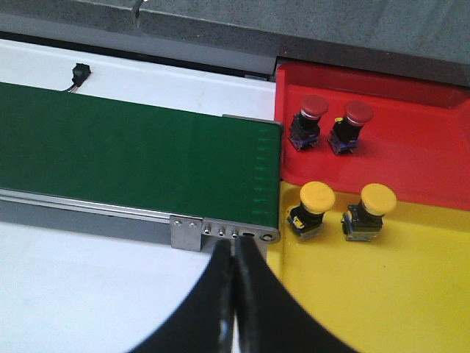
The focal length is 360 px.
Query: How much is the width of the red button at column 313, row 104 in inches? Just the number.
Result: 1.4
Query: Could you check which is nearer to the camera, the red button at column 313, row 104 or the yellow tray at column 392, row 293?
Result: yellow tray
Query: How far away from the viewer does the red tray at column 413, row 150 sit in inches? Just the number.
Result: 21.3
Query: i need the depth for the yellow button at column 317, row 195
In inches, please. Just the number.
Result: 15.1
Query: Say how far the red tray at column 413, row 150 is from the yellow button at column 317, row 195. In inches, please. Just the number.
Result: 9.7
